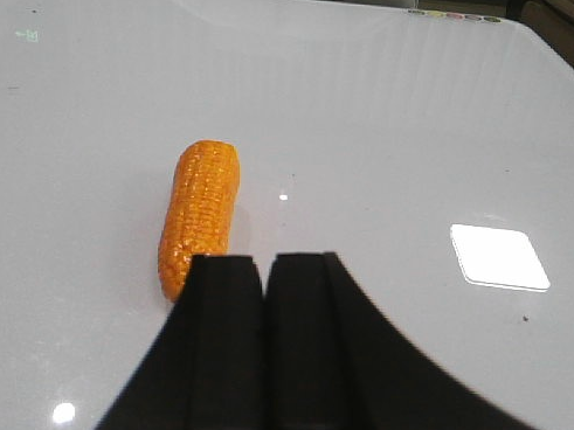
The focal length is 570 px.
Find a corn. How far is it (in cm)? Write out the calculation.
Location: (206, 175)
Edges: (166, 215), (229, 228)
Apparent span = √((229 − 166)² + (228 − 215)²) = 64 px
True span ≈ 3.8 cm
Distance = focal length × true span / apparent span = 570 × 3.8 / 64 = 33.8 cm
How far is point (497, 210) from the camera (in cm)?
43.5
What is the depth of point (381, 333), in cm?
8.6
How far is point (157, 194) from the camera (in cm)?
41.5
